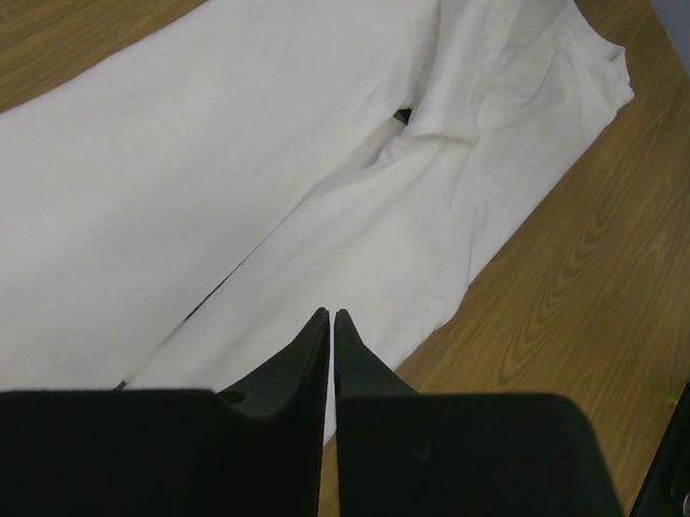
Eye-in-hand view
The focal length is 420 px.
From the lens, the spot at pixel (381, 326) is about 252 mm away.
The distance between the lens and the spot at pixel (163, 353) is 204 mm.
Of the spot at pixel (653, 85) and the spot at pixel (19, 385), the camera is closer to the spot at pixel (19, 385).
